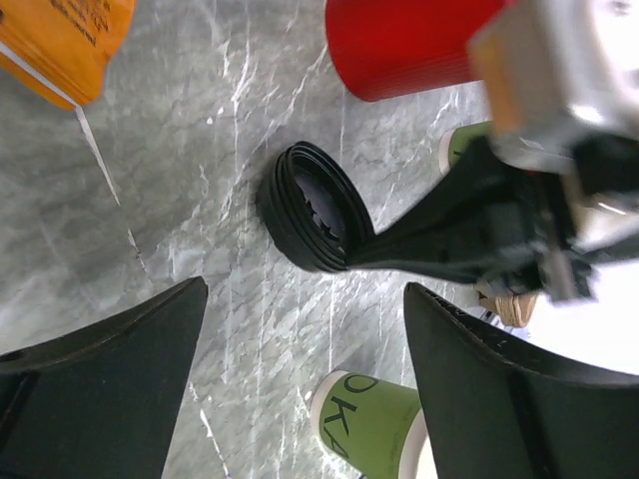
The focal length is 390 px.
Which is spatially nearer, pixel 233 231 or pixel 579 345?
pixel 233 231

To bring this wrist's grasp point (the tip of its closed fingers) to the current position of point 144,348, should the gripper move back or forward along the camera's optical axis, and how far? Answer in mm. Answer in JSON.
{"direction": "back", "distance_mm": 52}

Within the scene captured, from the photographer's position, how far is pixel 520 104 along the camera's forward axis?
0.097 metres

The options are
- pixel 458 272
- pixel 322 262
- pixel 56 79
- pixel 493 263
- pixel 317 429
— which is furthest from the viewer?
pixel 317 429

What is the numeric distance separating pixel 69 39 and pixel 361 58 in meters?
0.216

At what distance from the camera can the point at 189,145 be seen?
0.758ft

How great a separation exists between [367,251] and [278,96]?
132mm

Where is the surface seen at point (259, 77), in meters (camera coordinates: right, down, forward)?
(-0.040, -0.111, 0.263)

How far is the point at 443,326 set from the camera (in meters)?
0.101

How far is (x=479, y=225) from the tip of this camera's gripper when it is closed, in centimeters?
7.4

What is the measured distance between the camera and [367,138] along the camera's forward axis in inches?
13.95

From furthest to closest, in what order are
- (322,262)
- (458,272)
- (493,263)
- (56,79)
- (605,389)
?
(322,262)
(458,272)
(493,263)
(56,79)
(605,389)

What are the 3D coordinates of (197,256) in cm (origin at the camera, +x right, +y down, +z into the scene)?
(-7.5, 0.9, 24.1)

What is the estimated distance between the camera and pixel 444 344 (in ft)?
0.328

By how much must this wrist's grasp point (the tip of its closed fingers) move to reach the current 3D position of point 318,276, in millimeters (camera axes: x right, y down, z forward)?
(6, 11, 172)

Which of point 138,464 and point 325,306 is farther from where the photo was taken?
point 325,306

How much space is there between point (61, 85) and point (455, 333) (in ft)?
0.507

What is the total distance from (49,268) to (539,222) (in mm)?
214

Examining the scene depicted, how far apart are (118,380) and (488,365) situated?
0.078 meters

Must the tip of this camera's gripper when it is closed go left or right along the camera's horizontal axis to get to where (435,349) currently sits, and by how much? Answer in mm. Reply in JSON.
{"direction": "right", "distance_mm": 38}

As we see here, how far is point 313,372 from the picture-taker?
0.328m

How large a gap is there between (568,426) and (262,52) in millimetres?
270

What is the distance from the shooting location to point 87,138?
19.1cm

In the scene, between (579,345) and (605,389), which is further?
(579,345)

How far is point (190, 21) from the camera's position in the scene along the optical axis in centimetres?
22.4

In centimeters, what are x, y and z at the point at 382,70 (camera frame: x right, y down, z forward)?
(5.0, -13.2, 29.9)

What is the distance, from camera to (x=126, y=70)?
20.2 cm
